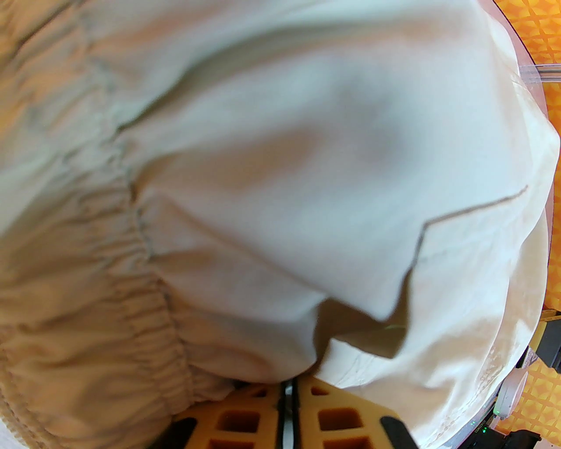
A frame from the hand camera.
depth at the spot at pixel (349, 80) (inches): 2.6
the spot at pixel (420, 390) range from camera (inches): 5.0
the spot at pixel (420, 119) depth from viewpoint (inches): 3.1
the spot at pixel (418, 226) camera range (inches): 3.4
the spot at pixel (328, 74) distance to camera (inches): 2.5
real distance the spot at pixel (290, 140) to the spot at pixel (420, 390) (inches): 5.6
